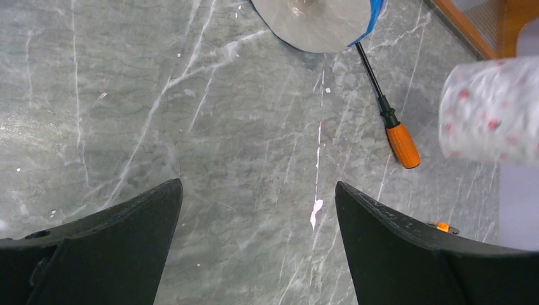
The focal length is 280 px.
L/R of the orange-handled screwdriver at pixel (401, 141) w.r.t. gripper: right
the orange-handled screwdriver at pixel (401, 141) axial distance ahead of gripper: 0.158 metres
